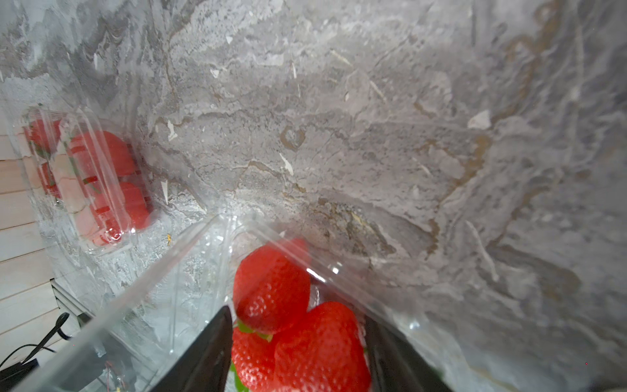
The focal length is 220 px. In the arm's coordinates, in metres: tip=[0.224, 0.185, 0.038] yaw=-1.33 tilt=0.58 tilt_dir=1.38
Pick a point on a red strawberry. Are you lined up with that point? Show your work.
Red strawberry: pixel (318, 351)
Where the gripper would land: (305, 314)
Offset right in the picture ≈ 0.011 m
Offset up in the picture ≈ -0.005 m
Picture right, in the arm's axes = (cos(yaw), sin(yaw)) = (cos(-1.33), sin(-1.33)) = (0.238, -0.971)
Picture up, in the arm's axes = (-sin(yaw), cos(yaw)) = (0.971, 0.238)
Move = offset right × picture right + offset up × picture up = 0.011 × (0.238, -0.971) + (-0.005) × (0.971, 0.238) = (-0.002, -0.012) m
New position = tip + move = (0.224, 0.185) + (-0.002, -0.012) = (0.222, 0.173) m
Distance to move = √((-0.002)² + (-0.012)²) = 0.012 m
Lined up (within 0.02 m)? 0.012 < 0.02, so yes
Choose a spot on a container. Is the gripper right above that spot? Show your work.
Container: pixel (164, 309)
Where the gripper would land: (305, 314)
Offset right in the picture ≈ -0.187 m
Offset up in the picture ≈ -0.096 m, ignoring height (the point only appears above the landing spot because of the viewpoint)
Picture right, in the arm's axes = (cos(yaw), sin(yaw)) = (cos(-1.33), sin(-1.33)) = (0.238, -0.971)
Picture up, in the arm's axes = (-sin(yaw), cos(yaw)) = (0.971, 0.238)
Move = offset right × picture right + offset up × picture up = -0.187 × (0.238, -0.971) + (-0.096) × (0.971, 0.238) = (-0.138, 0.159) m
New position = tip + move = (0.224, 0.185) + (-0.138, 0.159) = (0.086, 0.344) m
Distance to move = √((-0.138)² + 0.159²) = 0.211 m
Lined up (within 0.02 m)? 0.211 ≥ 0.02, so no
